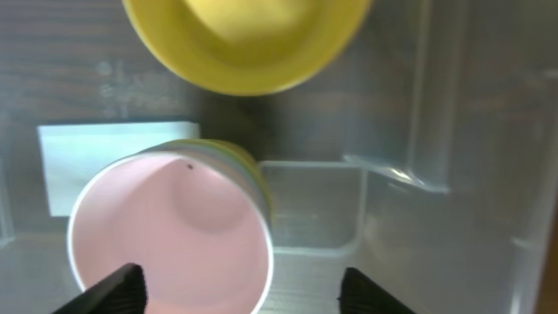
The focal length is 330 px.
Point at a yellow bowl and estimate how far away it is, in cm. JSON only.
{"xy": [246, 43], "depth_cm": 20.0}
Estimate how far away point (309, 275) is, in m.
0.25
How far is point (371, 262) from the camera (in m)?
0.25
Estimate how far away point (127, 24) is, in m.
0.22
